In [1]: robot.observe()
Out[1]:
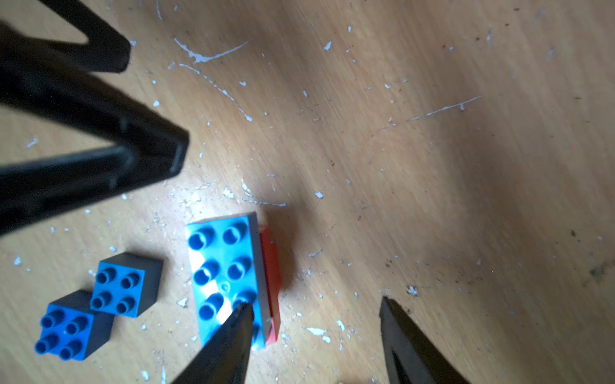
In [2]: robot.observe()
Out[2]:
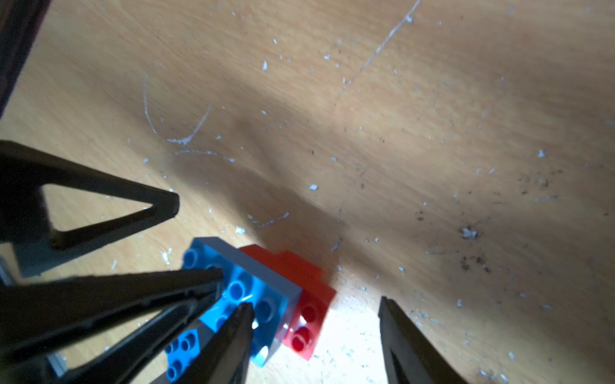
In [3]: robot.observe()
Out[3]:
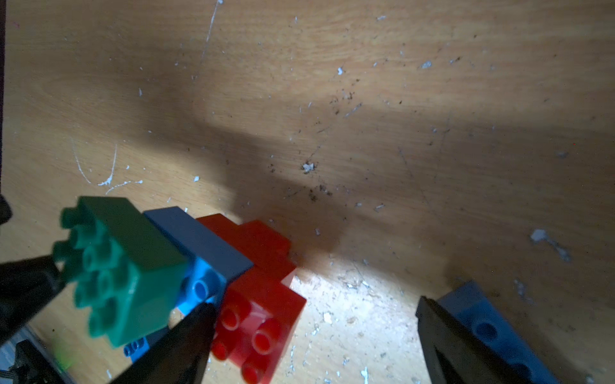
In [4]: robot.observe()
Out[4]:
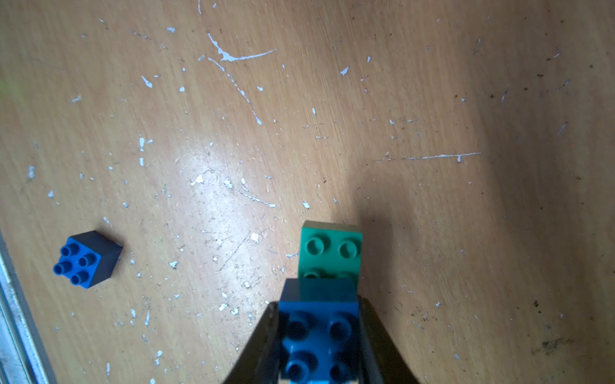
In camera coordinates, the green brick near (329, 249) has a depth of 10.7 cm.
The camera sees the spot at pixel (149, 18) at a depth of 18.1 cm.
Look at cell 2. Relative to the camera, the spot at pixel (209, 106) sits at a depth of 19.5 cm.
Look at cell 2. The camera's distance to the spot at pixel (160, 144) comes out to 20.8 cm.
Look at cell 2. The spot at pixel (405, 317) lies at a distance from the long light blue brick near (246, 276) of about 7.1 cm.
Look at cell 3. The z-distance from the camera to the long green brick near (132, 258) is 7.8 cm.
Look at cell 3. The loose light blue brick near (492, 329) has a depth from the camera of 8.1 cm.
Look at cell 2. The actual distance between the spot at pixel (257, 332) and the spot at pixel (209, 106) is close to 17.7 cm.
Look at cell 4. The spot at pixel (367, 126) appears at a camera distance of 17.5 cm.
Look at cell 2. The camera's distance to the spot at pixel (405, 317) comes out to 8.2 cm.
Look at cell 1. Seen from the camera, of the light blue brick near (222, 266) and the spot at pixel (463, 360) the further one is the spot at pixel (463, 360).
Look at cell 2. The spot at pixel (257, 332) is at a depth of 9.8 cm.
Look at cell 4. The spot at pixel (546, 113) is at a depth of 16.6 cm.
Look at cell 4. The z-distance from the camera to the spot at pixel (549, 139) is 16.7 cm.
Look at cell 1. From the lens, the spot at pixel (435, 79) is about 16.6 cm away.
